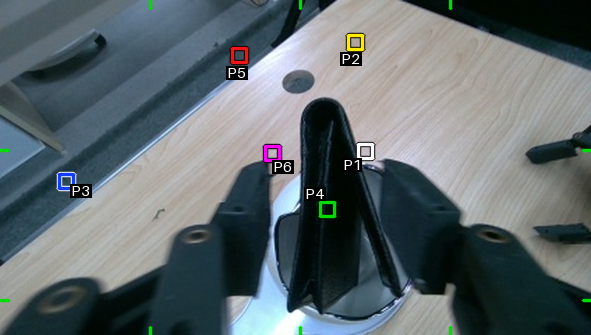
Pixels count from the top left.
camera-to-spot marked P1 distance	38 centimetres
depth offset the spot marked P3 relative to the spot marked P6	75 centimetres
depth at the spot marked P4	11 centimetres
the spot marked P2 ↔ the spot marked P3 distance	121 centimetres
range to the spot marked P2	48 centimetres
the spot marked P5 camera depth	136 centimetres
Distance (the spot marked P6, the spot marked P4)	29 centimetres
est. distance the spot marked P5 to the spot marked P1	114 centimetres
